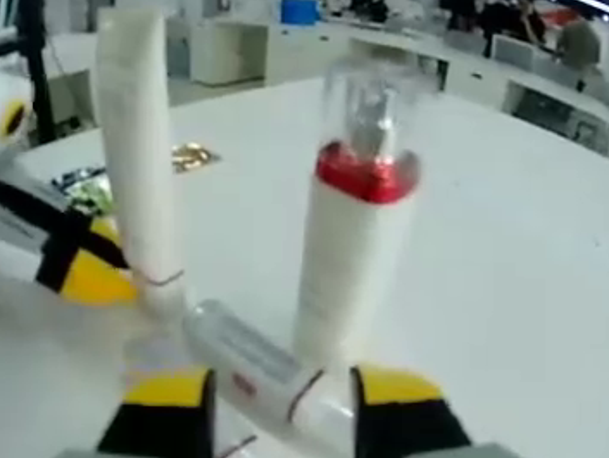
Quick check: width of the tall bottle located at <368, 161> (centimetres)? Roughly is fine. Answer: It's about 4 centimetres across.
